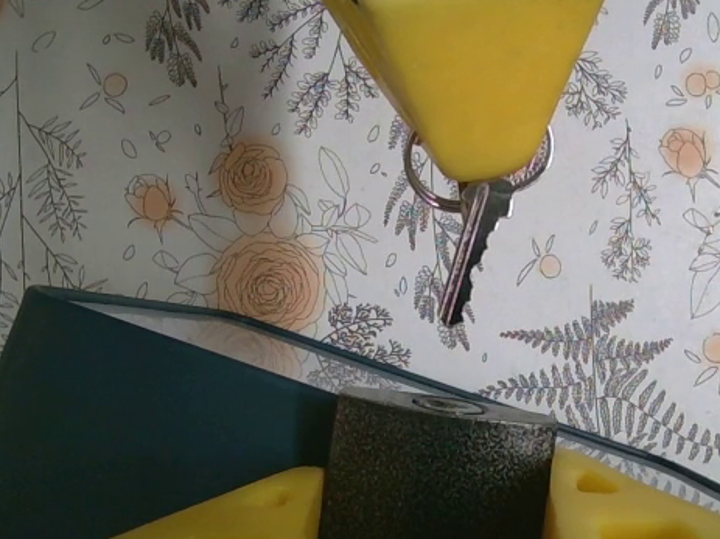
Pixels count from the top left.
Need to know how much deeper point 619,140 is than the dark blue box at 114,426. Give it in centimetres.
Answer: around 11.3 cm
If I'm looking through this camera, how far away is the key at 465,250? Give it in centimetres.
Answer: around 10.3 cm
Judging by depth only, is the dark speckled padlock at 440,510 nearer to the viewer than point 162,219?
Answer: yes
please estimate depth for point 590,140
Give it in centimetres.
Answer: around 21.7 cm
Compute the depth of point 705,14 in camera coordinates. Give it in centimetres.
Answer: around 21.5 cm
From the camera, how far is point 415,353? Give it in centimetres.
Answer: around 22.0 cm
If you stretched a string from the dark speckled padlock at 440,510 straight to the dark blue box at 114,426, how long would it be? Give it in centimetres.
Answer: around 5.5 cm
